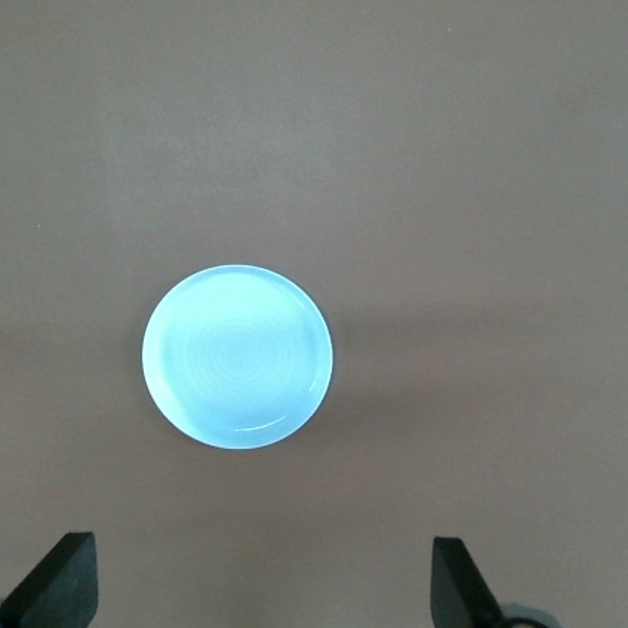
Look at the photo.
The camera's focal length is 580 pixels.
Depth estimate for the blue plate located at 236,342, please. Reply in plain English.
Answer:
The blue plate located at 236,342 lies at roughly 0.572 m from the camera.
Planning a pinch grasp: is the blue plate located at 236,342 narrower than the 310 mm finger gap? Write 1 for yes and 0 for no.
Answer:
1
